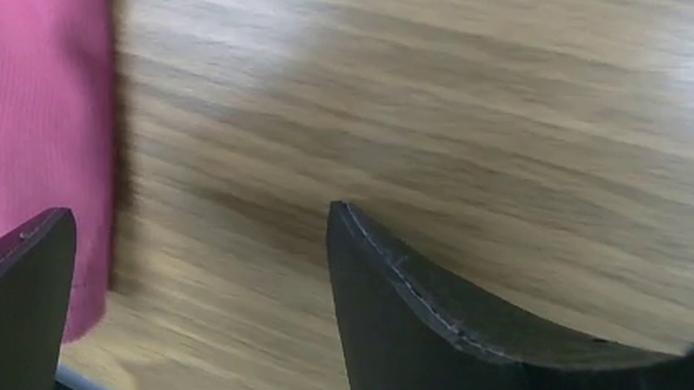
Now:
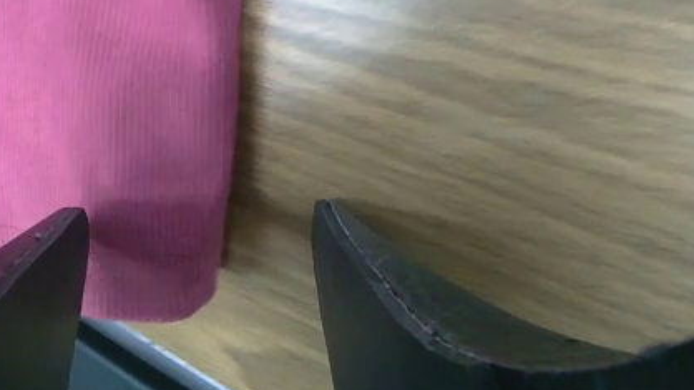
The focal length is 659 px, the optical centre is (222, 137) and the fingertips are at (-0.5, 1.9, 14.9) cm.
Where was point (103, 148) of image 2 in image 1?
out of view
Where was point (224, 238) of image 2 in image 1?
[110, 265]
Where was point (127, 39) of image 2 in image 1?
[11, 97]
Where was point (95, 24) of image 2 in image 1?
out of view
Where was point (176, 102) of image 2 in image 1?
[58, 151]
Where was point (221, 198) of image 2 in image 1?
[103, 231]
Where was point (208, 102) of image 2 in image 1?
[86, 150]
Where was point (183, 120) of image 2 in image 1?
[65, 166]
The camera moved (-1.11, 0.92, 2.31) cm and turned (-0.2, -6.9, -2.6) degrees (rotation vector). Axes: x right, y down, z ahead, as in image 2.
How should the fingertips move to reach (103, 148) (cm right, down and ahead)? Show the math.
Same point in image 1: out of view, so can't triangulate
Estimated depth ≈ 15.5 cm
Right of the camera = (x - centre x) · depth / focal length = (103 - 222) · 15.5 / 659 = -2.8 cm
Down from the camera = (y - centre y) · depth / focal length = (148 - 137) · 15.5 / 659 = 0.3 cm
Offset = (right, down, depth) - fingertips = (-2.8, 0.3, 15.5) - (-0.5, 1.9, 14.9) = (-2.3, -1.6, 0.6) cm
Is that point where the fingertips would close? no
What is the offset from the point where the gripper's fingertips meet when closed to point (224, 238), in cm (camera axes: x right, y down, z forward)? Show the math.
Same point in image 1: (110, 265)
Lens distortion: small
With the camera's turn undone = (110, 265) rotated by (0.2, 6.9, 2.6) degrees = (185, 258)
Shift in x = 185 - 224 = -39 px
Pixels from centre = 185 - 222 = -37 px
Depth = (focal length · move right - pixels from centre · move ahead) / shift = (659 · (-1.11) - (-37) · 2.31) / (-39) = (-731.49 - (-85.47)) / (-39) = -646.02 / (-39) = 16.6 cm
Right of the camera = (x - centre x) · depth / focal length = (224 - 222) · 16.6 / 659 = 0.1 cm
Down from the camera = (y - centre y) · depth / focal length = (238 - 137) · 16.6 / 659 = 2.5 cm
Offset = (right, down, depth) - fingertips = (0.1, 2.5, 16.6) - (-0.5, 1.9, 14.9) = (0.6, 0.6, 1.7) cm
Is that point where the fingertips would close? maybe
